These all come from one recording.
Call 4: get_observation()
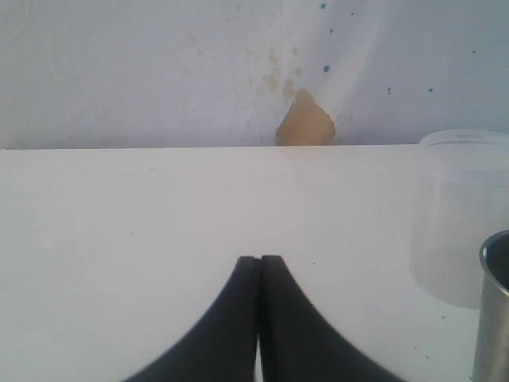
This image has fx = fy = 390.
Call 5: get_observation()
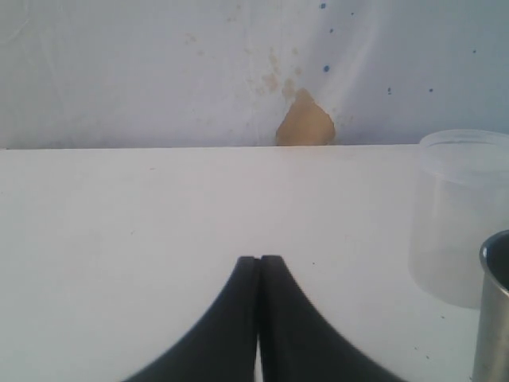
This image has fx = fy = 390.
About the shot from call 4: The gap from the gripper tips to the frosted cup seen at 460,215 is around 27 cm.
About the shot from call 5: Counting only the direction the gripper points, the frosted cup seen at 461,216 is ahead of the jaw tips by 19 cm.
